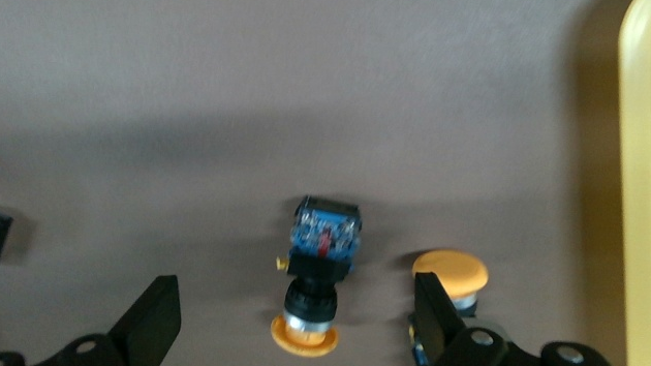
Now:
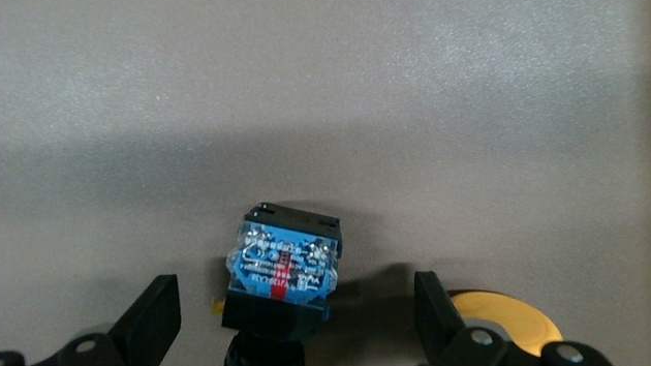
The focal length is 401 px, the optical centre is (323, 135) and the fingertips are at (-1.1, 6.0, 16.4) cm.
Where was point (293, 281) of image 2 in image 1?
[332, 246]
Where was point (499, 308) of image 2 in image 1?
[451, 259]
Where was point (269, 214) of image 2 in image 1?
[315, 203]
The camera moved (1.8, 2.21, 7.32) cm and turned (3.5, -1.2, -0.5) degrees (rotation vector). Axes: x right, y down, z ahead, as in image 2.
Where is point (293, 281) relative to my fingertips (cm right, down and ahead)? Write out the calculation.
In image 1: (332, 246)
Lens distortion: small
Corrected for the turn = (332, 246) rotated by (-3.5, 1.2, 0.5) degrees = (340, 273)
Parallax in x = 340 − 293 = 47 px
Pixels from centre = 340 − 323 = 17 px
Depth = (focal length × move right − pixels from centre × move ahead) / parallax = (401 × 1.8 − 17 × 7.32) / 47 = (721.8 − 124.44) / 47 = 597.36 / 47 = 12.7 cm
Right of the camera = (x − centre x) × depth / focal length = (293 − 323) × 12.7 / 401 = -1.0 cm
Down from the camera = (y − centre y) × depth / focal length = (281 − 135) × 12.7 / 401 = 4.6 cm
From the fingertips = (right, down, depth) − fingertips = (-1.0, 4.6, 12.7) − (-1.1, 6.0, 16.4) = (0.1, -1.4, -3.7) cm
Would the fingertips close on that exact spot? maybe
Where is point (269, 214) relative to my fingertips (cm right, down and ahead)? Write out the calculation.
In image 1: (315, 203)
Lens distortion: small
Corrected for the turn = (315, 203) rotated by (-3.5, 1.2, 0.5) degrees = (323, 228)
Parallax in x = 323 − 269 = 54 px
Pixels from centre = 323 − 323 = 0 px
Depth = (focal length × move right − pixels from centre × move ahead) / parallax = (401 × 1.8 − 0 × 7.32) / 54 = (721.8 − 0) / 54 = 721.8 / 54 = 13.4 cm
Right of the camera = (x − centre x) × depth / focal length = (269 − 323) × 13.4 / 401 = -1.8 cm
Down from the camera = (y − centre y) × depth / focal length = (214 − 135) × 13.4 / 401 = 2.6 cm
From the fingertips = (right, down, depth) − fingertips = (-1.8, 2.6, 13.4) − (-1.1, 6.0, 16.4) = (-0.7, -3.4, -3.0) cm
Would the fingertips close on that exact spot? no
